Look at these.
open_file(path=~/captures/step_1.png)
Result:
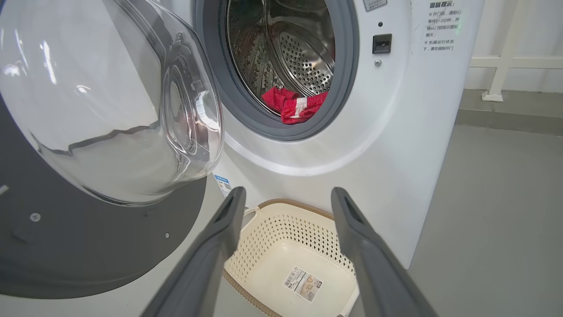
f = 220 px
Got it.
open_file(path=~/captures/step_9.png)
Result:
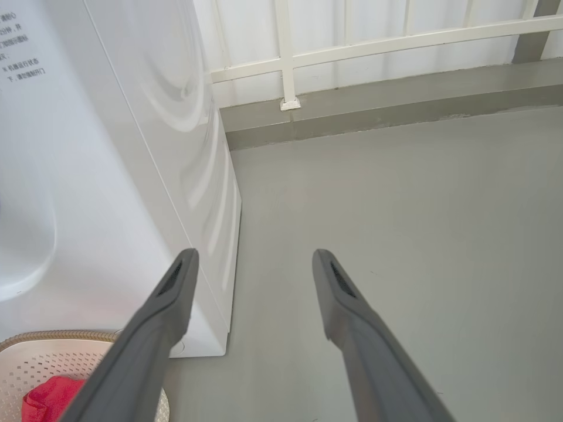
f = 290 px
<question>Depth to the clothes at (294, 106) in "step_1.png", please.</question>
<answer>0.469 m</answer>
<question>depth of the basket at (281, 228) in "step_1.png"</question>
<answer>0.578 m</answer>
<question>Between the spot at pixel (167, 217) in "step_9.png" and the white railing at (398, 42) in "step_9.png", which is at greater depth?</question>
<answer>the white railing at (398, 42) in "step_9.png"</answer>
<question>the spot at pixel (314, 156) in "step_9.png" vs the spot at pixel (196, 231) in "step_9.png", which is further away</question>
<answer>the spot at pixel (314, 156) in "step_9.png"</answer>
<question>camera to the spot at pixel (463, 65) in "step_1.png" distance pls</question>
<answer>0.220 m</answer>
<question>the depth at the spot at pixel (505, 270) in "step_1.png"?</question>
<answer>0.427 m</answer>
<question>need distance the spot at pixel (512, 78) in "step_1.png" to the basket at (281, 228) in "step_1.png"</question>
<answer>1.153 m</answer>
